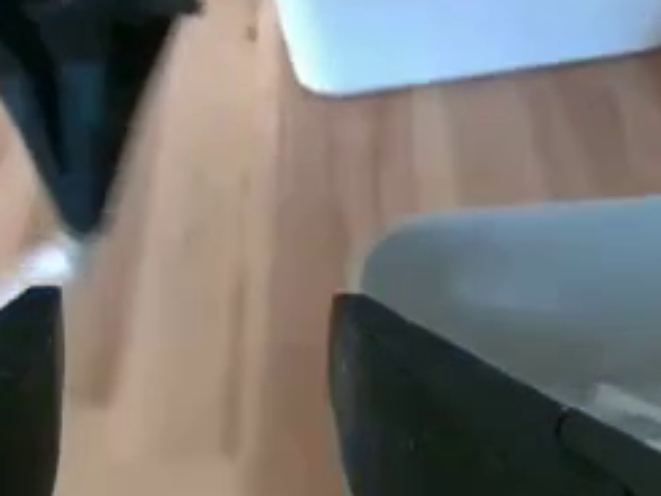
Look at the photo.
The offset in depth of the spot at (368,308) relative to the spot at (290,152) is -31.4 centimeters.
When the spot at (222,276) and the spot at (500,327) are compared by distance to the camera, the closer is the spot at (500,327).
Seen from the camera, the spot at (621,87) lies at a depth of 42.7 centimeters.
